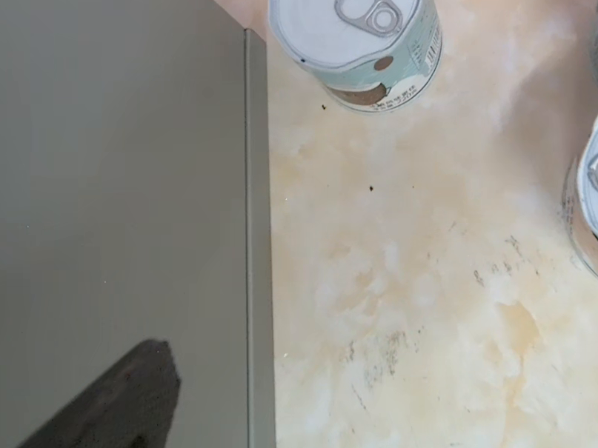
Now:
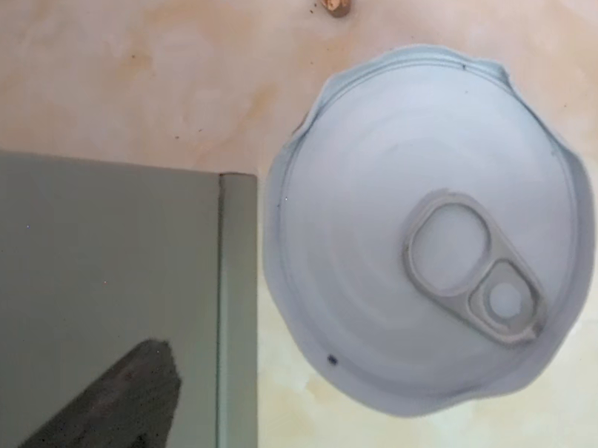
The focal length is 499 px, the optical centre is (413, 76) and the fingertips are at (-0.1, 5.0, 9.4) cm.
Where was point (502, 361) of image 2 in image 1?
[384, 45]
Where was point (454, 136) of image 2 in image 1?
out of view
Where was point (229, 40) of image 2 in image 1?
out of view
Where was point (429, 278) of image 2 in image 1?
[348, 15]
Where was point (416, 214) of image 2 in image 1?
out of view
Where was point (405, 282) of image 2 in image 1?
[335, 17]
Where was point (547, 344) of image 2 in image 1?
[406, 38]
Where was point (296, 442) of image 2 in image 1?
[292, 183]
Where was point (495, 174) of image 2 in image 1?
out of view
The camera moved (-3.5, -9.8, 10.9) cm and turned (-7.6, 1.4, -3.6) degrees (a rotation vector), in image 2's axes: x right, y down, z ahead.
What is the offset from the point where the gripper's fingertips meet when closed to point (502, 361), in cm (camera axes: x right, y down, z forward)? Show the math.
In image 1: (384, 45)
Lens distortion: small
Without the rotation = (384, 45) rotated by (7.6, -1.4, 3.6) degrees = (375, -25)
Shift in y = -25 - 361 = -386 px
Pixels from centre = -25 - 76 = -101 px
Depth = (focal length * move down - pixels from centre * move ahead) / shift = (499 * (-9.8) - (-101) * 10.9) / (-386) = (-4890.2 - (-1100.9)) / (-386) = -3789.3 / (-386) = 9.8 cm
Right of the camera ≈ 1.8 cm
Down from the camera ≈ 5.3 cm
Offset = (right, down, depth) - fingertips = (1.8, 5.3, 9.8) - (-0.1, 5.0, 9.4) = (1.9, 0.3, 0.4) cm
Would closing now pinch that exact spot? yes
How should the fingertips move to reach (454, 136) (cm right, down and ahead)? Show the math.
In image 1: out of view, so can't triangulate
Depth ≈ 11.5 cm
Right of the camera = (x - centre x) * depth / focal length = (454 - 413) * 11.5 / 499 = 0.9 cm
Down from the camera = (y - centre y) * depth / focal length = (136 - 76) * 11.5 / 499 = 1.4 cm
Offset = (right, down, depth) - fingertips = (0.9, 1.4, 11.5) - (-0.1, 5.0, 9.4) = (1.0, -3.6, 2.1) cm
Would closing now pinch that exact spot? no
